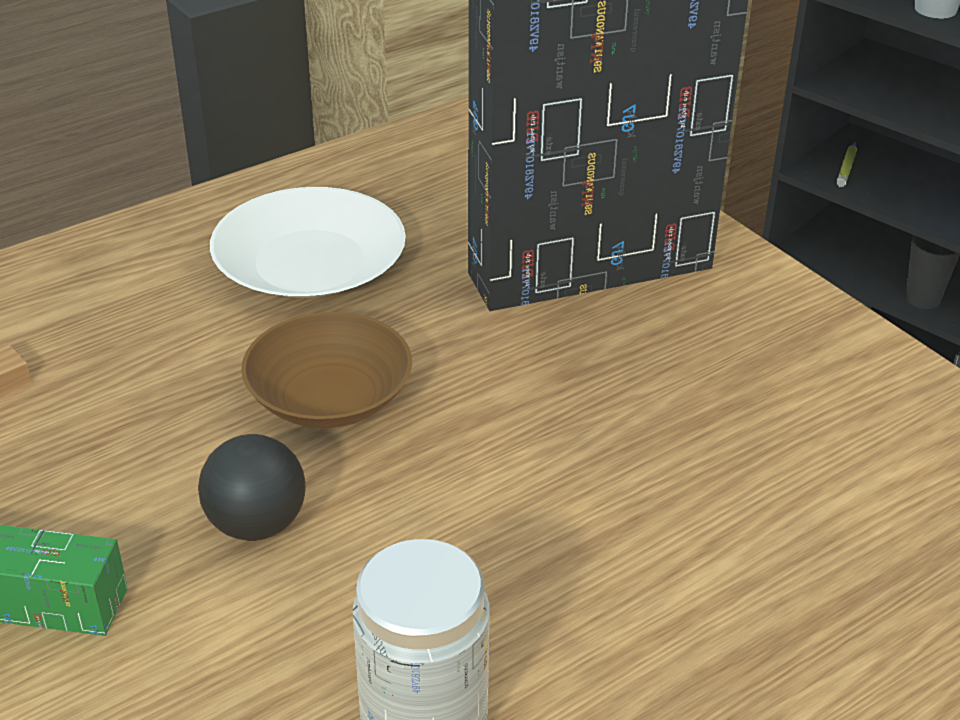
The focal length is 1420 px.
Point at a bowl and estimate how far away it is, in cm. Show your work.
Position in the image: (327, 368)
Edge pixels: (241, 370), (410, 370)
Span in pixels = 410 - 241 = 169 px
Real span ≈ 11.7 cm
Distance = focal length × real span / span in pixels = 1420 × 11.7 / 169 = 98.3 cm
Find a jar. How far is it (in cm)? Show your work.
Position in the image: (422, 634)
Edge pixels: (354, 629), (488, 629)
Span in pixels = 488 - 354 = 134 px
Real span ≈ 6.9 cm
Distance = focal length × real span / span in pixels = 1420 × 6.9 / 134 = 73.1 cm
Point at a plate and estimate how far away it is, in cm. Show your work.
Position in the image: (307, 241)
Edge pixels: (210, 242), (404, 242)
Span in pixels = 404 - 210 = 194 px
Real span ≈ 15.3 cm
Distance = focal length × real span / span in pixels = 1420 × 15.3 / 194 = 112.0 cm
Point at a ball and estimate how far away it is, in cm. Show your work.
Position in the image: (251, 487)
Edge pixels: (214, 525), (289, 449)
Span in pixels = √((289 - 214)² + (525 - 449)²) = 107 px
Real span ≈ 6.5 cm
Distance = focal length × real span / span in pixels = 1420 × 6.5 / 107 = 86.3 cm
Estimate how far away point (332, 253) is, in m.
1.144
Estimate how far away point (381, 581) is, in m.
0.729
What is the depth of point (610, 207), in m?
1.067
